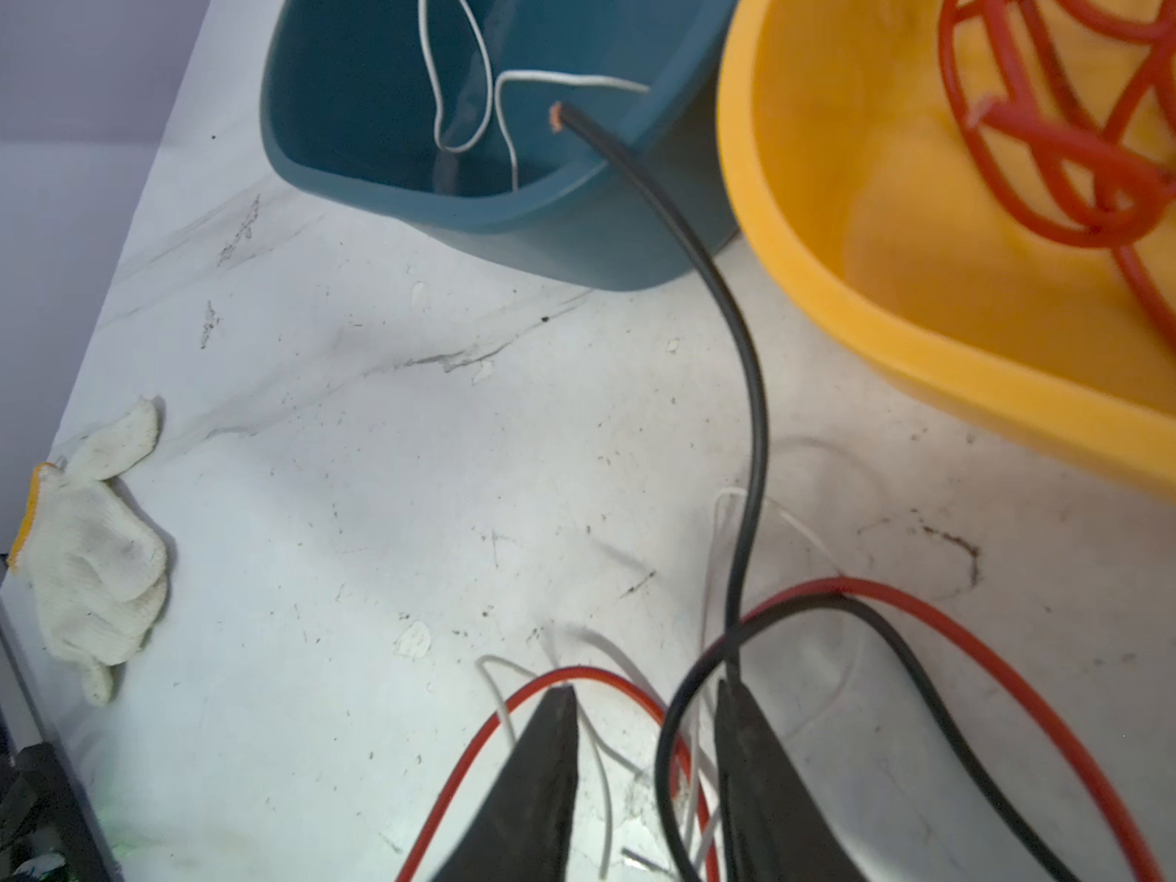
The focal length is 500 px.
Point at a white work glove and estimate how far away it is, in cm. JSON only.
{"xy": [92, 558], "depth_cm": 27.2}
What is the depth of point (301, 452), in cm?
22.7
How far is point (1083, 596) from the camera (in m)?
0.100
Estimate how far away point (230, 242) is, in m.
0.294
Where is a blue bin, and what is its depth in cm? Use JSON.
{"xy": [348, 99], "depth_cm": 17.3}
